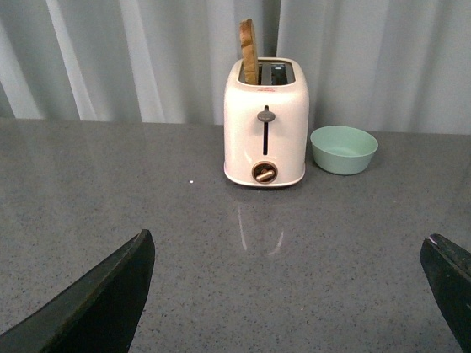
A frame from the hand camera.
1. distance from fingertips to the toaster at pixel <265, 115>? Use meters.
0.366 m.
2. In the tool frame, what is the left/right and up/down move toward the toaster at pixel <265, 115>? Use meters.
Right: 0.006 m; down: 0.091 m.
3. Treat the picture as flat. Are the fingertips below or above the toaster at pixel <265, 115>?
Below.
